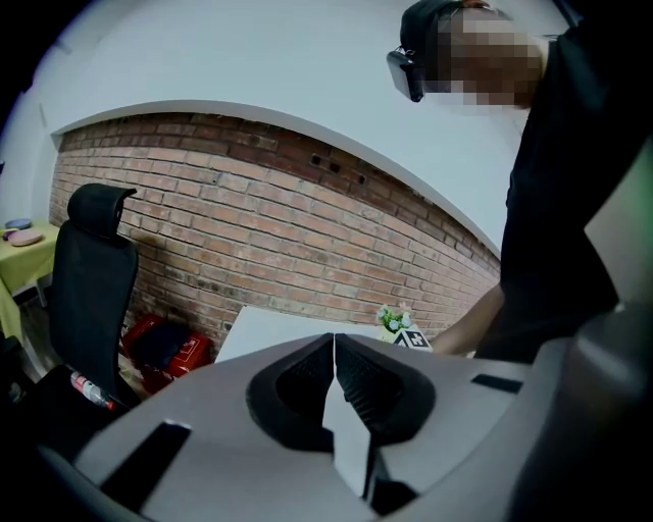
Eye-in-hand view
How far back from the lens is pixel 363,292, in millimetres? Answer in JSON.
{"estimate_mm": 695}
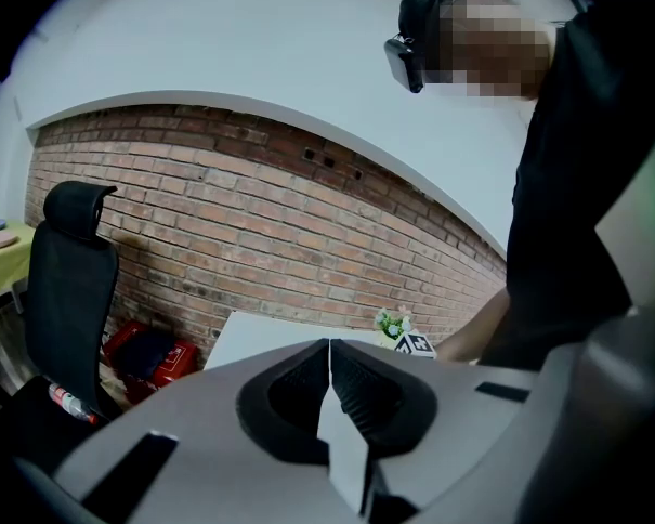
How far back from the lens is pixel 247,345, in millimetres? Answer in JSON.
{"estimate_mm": 429}
